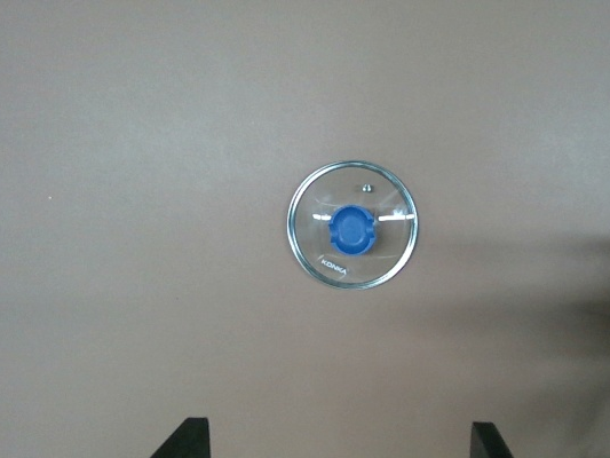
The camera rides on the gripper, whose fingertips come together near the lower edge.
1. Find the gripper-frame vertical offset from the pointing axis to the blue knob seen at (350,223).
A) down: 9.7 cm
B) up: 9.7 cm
B) up: 9.7 cm
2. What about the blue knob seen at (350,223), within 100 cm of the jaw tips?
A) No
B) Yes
B) Yes
